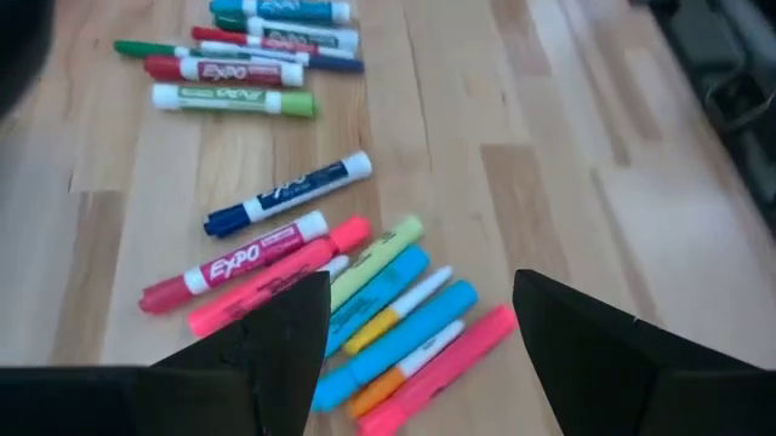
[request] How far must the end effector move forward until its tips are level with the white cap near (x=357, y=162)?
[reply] Looks like 18.4 cm.
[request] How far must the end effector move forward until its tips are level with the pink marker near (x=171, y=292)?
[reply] Looks like 10.8 cm.
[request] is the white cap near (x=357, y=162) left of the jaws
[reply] yes
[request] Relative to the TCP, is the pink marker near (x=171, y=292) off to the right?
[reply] no
